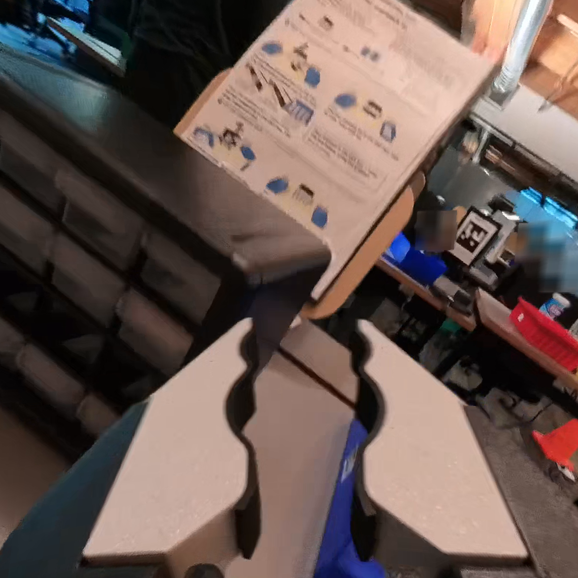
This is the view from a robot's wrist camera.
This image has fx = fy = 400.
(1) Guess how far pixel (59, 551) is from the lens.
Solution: Looks like 5.8 cm.
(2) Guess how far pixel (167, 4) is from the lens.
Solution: Looks like 151.1 cm.
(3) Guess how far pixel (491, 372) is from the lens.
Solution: Looks like 225.0 cm.
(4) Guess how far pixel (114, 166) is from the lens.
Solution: Looks like 23.4 cm.
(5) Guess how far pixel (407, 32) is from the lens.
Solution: Looks like 64.8 cm.
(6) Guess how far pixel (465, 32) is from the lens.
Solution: Looks like 482.9 cm.
